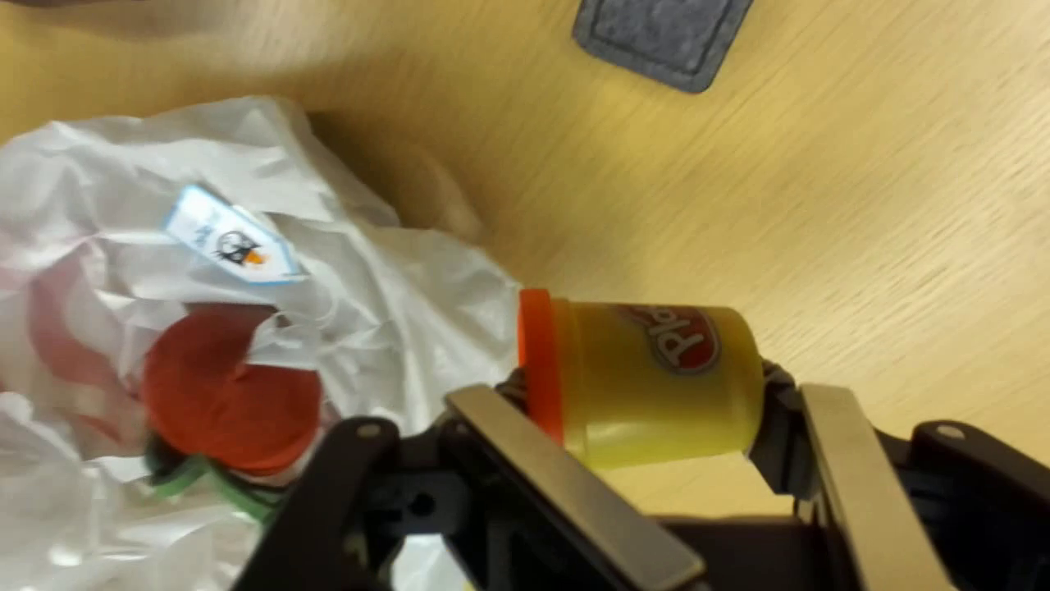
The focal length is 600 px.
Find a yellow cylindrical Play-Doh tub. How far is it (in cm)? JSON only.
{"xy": [656, 381], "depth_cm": 13.0}
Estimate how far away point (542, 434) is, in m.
0.107
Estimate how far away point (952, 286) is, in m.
0.256
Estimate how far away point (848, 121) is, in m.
0.228
